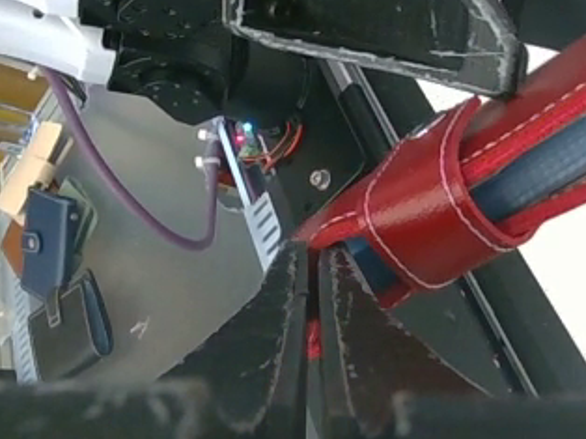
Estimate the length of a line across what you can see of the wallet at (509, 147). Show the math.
Real span ≈ 2.8 cm
Endpoints: (484, 104), (552, 218)
Apparent span = √((552 − 484)² + (218 − 104)²) = 133 px
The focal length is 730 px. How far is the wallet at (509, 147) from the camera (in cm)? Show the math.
Depth = focal length × real span / apparent span = 730 × 2.8 / 133 = 15.4 cm
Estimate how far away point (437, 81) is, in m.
0.167
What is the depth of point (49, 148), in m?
0.755
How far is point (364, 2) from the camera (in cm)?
18.2
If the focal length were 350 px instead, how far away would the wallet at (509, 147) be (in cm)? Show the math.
Depth = focal length × real span / apparent span = 350 × 2.8 / 133 = 7.4 cm
